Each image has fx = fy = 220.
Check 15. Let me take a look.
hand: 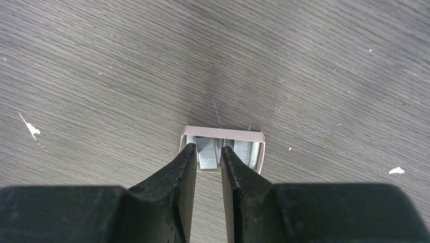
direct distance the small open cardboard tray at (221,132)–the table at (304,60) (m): 0.069
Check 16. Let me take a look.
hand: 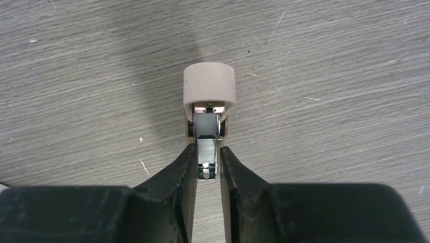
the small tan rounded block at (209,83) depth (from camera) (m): 0.087
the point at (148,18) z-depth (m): 0.135
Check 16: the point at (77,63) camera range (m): 0.142
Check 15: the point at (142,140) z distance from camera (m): 0.166
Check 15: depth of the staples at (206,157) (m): 0.160
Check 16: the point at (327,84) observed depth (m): 0.158
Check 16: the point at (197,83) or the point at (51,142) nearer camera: point at (197,83)
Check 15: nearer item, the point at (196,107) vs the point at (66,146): point at (196,107)
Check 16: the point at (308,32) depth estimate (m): 0.144
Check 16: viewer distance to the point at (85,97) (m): 0.150
